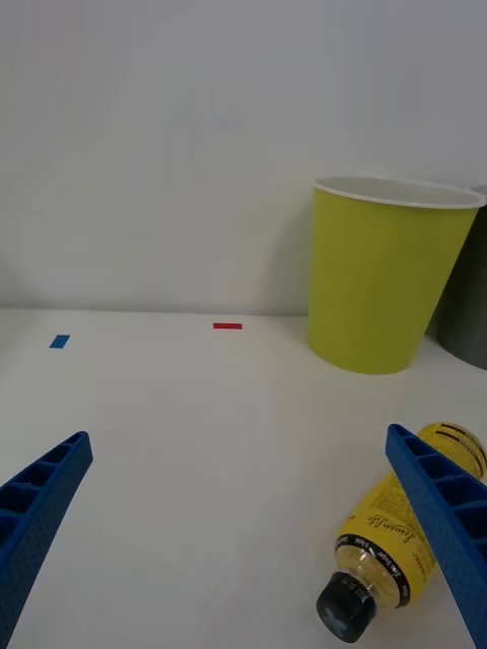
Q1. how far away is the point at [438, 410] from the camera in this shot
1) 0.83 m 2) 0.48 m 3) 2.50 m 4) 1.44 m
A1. 2)

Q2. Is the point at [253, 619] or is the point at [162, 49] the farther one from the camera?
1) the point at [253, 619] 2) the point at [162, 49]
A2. 2)

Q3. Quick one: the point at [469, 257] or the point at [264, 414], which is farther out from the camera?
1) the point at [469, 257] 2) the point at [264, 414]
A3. 1)

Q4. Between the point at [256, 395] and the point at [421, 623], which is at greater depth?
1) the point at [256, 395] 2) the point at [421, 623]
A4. 1)

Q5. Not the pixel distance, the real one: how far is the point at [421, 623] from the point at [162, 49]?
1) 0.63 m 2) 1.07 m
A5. 1)

